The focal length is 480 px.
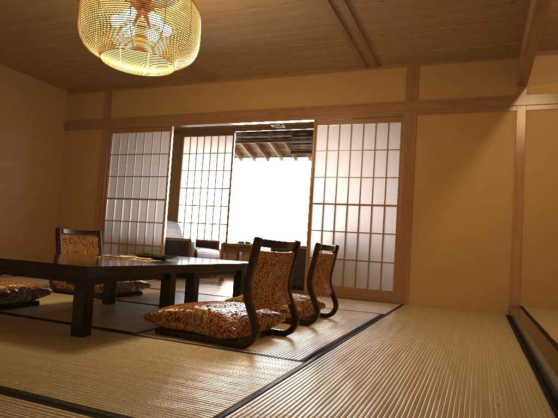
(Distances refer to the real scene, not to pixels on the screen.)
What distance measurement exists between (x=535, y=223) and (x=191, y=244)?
398 centimetres

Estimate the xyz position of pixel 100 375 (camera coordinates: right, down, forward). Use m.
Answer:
(-0.64, 0.57, 1.75)

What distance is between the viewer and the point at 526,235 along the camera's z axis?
14.8 feet

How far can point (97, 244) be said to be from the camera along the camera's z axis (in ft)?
14.8

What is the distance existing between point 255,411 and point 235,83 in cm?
489

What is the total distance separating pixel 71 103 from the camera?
268 inches

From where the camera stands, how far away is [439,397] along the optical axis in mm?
1744

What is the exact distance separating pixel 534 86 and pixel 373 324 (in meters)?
2.91

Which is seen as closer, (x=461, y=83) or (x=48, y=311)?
(x=48, y=311)

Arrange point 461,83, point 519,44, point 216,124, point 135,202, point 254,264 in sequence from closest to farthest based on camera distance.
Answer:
1. point 254,264
2. point 519,44
3. point 461,83
4. point 216,124
5. point 135,202

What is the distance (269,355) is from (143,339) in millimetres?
653

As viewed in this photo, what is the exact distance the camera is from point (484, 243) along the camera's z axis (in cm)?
463

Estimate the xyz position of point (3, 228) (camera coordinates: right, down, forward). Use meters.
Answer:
(-3.42, 0.13, 5.99)

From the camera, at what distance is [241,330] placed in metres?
2.40

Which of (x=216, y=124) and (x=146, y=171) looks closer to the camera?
(x=216, y=124)

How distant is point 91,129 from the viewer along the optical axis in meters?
6.62

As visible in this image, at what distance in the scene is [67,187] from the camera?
671 cm

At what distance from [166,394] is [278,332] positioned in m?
1.21

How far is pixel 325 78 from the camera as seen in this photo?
5382 mm

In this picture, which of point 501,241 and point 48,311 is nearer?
point 48,311

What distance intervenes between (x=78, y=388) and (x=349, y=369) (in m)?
1.08

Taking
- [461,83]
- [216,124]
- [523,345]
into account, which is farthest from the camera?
[216,124]

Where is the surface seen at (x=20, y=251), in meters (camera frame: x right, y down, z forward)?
(-3.33, 0.42, 6.23)
